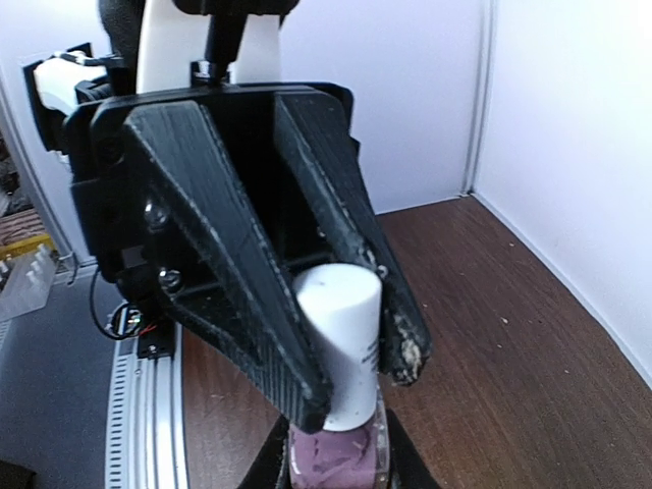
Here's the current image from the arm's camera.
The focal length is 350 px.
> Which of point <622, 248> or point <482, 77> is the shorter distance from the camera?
point <622, 248>
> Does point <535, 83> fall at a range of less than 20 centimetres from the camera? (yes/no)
No.
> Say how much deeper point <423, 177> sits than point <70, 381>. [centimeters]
37.1
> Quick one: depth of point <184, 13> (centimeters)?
8.3
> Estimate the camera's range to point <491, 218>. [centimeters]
74.8
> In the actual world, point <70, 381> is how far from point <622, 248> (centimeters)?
97.8
